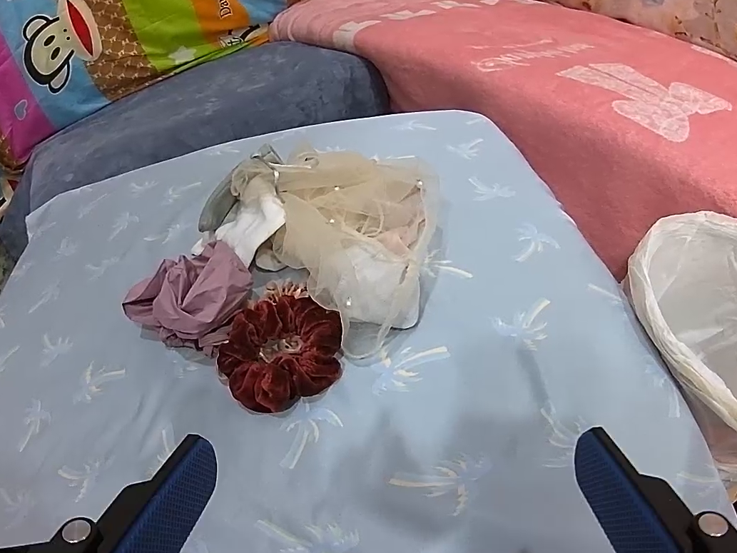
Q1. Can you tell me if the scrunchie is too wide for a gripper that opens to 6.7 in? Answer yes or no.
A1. no

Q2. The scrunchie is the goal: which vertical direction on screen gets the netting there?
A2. down

